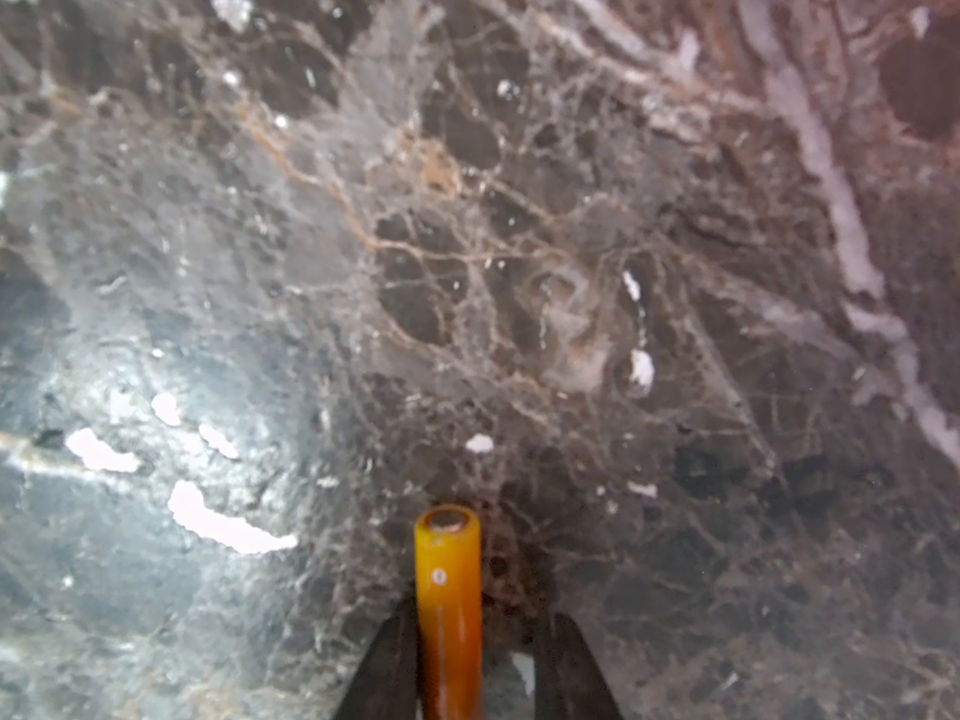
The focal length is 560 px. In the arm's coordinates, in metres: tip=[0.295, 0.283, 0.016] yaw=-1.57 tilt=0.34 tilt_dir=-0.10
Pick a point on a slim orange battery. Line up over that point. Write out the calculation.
Slim orange battery: pixel (448, 527)
Going straight down, the gripper lands at: (466, 648)
Error right in the image ≈ -0.003 m
Error up in the image ≈ 0.023 m
Image right, in the arm's axes = (cos(yaw), sin(yaw)) = (cos(-1.57), sin(-1.57)) = (0.001, -1.000)
Image up, in the arm's axes = (-sin(yaw), cos(yaw)) = (1.000, 0.001)
Move = error right * image right + error up * image up = -0.003 * (0.001, -1.000) + 0.023 * (1.000, 0.001) = (0.023, 0.003) m
Target = tip + move = (0.295, 0.283) + (0.023, 0.003) = (0.318, 0.286) m
Distance to move = sqrt(0.023^2 + 0.003^2) = 0.023 m
Lined up before moving (within 0.02 m)? 0.023 >= 0.02, so no
